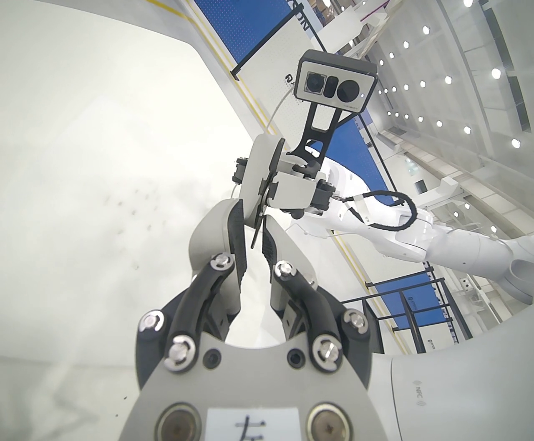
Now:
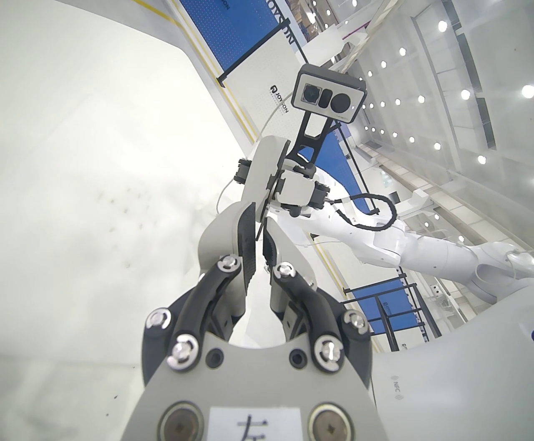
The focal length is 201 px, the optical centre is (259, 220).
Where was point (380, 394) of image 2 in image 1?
[400, 399]
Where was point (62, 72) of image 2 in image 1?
[67, 77]
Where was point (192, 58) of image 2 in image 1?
[205, 53]
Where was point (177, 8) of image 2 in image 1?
[189, 3]
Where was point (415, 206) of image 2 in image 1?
[443, 195]
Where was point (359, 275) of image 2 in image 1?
[383, 269]
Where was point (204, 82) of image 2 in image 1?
[216, 77]
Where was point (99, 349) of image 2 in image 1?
[108, 350]
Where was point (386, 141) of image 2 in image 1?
[411, 126]
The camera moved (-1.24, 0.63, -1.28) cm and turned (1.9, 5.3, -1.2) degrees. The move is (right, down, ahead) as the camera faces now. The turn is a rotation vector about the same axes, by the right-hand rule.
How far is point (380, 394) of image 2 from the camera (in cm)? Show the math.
In image 1: (400, 399)
Lens distortion: too large to triangulate
Depth by eye ≈ 31.6 cm
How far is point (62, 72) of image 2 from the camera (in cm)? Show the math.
In image 1: (67, 77)
Lens distortion: too large to triangulate
Depth by eye ≈ 21.8 cm
